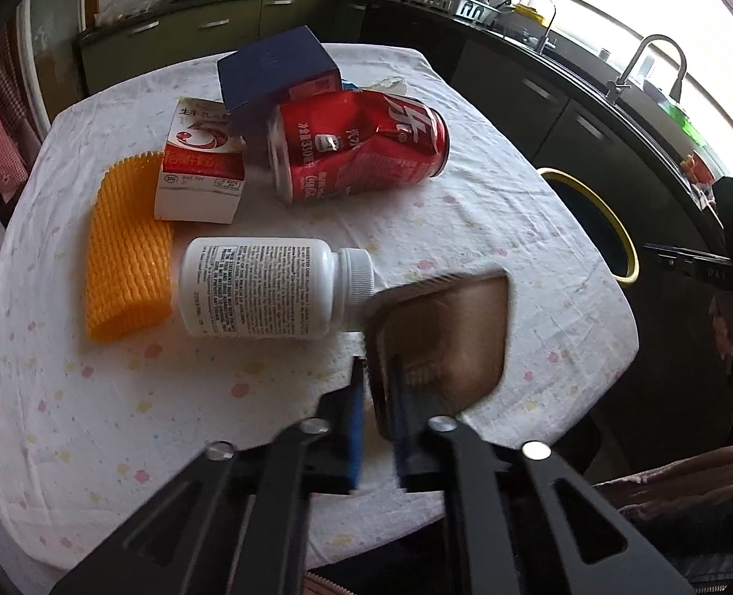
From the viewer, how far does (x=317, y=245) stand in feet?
0.42

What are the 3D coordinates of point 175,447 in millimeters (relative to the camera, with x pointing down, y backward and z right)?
(72, -112, -92)

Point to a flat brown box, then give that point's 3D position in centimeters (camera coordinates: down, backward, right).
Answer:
[441, 336], at (1.5, -11.5, 2.9)

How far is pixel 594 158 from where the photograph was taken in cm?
56.8

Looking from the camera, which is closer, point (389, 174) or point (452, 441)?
point (452, 441)

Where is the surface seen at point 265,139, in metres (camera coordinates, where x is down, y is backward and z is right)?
(-0.109, -0.183, -0.071)

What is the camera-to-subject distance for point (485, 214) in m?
0.23

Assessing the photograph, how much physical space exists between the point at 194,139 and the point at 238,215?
0.06 metres

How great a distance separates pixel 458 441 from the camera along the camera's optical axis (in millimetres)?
69

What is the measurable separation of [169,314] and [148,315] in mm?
12

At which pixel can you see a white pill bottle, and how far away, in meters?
(270,287), 0.117 meters

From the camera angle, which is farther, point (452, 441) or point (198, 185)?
point (198, 185)

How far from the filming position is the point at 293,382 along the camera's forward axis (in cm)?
14.1

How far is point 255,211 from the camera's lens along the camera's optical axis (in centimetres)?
18.8

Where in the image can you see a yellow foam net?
(127, 250)

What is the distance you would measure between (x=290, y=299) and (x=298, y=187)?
79 mm

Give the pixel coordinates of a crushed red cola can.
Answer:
(360, 148)

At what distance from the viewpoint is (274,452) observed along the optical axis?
0.216 feet

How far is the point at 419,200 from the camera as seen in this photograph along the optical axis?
222mm

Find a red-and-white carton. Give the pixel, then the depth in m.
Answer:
(201, 163), 0.141 m

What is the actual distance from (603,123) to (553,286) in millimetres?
682

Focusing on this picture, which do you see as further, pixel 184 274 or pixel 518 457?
pixel 184 274

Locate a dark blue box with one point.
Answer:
(275, 74)
